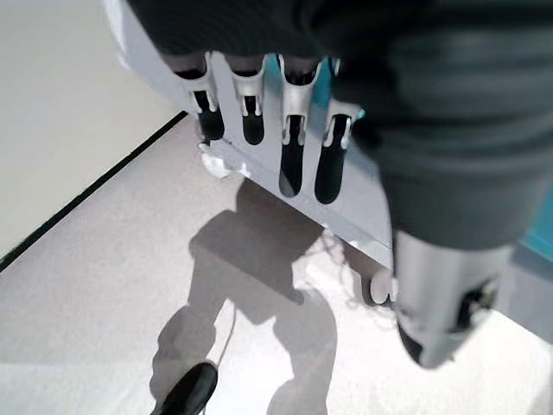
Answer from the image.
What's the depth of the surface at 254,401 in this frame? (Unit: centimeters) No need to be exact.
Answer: 56
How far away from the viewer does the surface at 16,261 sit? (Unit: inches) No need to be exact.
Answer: 22
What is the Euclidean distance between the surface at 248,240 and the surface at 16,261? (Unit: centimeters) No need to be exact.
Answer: 50
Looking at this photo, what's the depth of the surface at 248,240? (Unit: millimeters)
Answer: 713
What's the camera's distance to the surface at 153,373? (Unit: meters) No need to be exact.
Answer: 0.54
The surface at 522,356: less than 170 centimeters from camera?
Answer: yes
